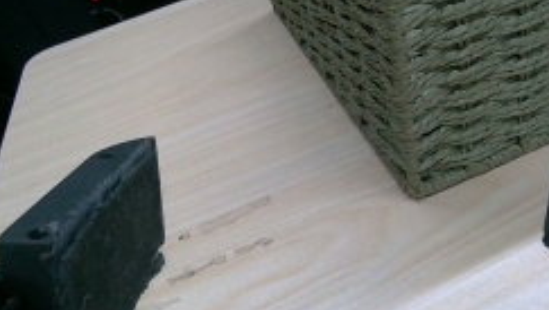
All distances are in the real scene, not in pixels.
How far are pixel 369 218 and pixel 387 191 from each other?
1.8 centimetres

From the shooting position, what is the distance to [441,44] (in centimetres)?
18.6

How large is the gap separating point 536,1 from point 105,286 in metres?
0.189

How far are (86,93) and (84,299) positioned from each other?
1.185ft

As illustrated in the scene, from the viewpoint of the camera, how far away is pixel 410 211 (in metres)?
0.231

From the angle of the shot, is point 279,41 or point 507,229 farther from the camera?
point 279,41

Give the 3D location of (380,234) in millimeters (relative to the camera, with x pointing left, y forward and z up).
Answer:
(-50, 226, -37)

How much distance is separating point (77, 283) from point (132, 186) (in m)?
0.020

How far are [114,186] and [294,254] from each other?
15.9 centimetres

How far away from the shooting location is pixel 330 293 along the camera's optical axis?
8.35 inches

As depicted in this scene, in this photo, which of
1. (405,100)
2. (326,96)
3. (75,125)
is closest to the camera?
(405,100)

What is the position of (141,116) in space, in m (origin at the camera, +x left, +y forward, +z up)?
(0.095, 0.359, 0.028)

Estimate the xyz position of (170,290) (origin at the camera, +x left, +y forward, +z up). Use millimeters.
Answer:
(48, 238, -64)

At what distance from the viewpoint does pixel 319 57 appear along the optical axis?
0.313 m

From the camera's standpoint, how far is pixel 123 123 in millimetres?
359

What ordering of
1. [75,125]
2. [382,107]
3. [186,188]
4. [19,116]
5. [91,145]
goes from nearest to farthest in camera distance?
[382,107] < [186,188] < [91,145] < [75,125] < [19,116]

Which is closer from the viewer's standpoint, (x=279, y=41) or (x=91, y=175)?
(x=91, y=175)

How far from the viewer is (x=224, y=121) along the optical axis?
326 mm

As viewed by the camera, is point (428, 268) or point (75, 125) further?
point (75, 125)

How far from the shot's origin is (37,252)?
2.67 inches

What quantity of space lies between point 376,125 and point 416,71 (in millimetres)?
58

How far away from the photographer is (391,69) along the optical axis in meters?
0.193

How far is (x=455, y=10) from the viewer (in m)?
0.179
